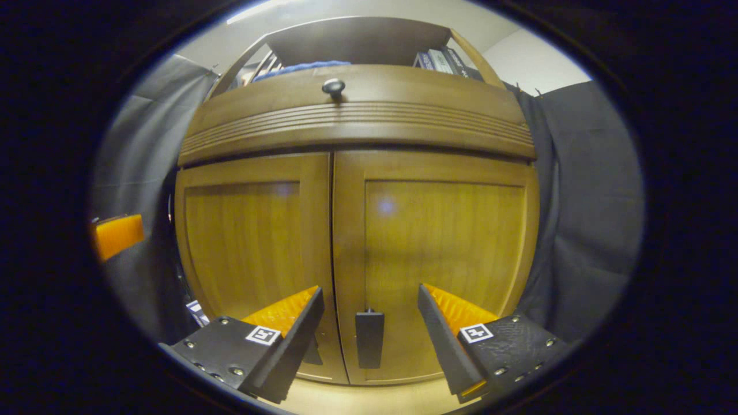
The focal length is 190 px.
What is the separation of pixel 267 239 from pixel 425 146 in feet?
0.677

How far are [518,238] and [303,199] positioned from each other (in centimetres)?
26.4

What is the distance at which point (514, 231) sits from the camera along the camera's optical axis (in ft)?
0.591

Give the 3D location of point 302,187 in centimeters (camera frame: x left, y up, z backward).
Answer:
(6.6, 2.8, -17.5)

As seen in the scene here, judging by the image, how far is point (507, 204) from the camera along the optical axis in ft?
0.579

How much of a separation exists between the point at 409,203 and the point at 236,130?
23.6cm

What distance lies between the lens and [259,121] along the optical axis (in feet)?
0.558

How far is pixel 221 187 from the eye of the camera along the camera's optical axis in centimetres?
17.5

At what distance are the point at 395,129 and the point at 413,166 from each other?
1.90 inches

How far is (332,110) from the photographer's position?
6.69 inches

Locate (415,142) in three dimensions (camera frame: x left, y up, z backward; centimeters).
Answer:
(-4.8, 8.0, -17.2)

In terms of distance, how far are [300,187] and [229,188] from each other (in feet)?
0.325

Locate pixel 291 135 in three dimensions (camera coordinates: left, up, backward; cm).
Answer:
(8.3, 9.4, -17.1)

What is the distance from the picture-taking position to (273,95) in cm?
17.0

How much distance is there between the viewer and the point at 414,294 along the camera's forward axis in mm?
183

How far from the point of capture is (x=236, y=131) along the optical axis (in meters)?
0.169

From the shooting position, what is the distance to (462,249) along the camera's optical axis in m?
0.181

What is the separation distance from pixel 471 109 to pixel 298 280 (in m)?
0.310
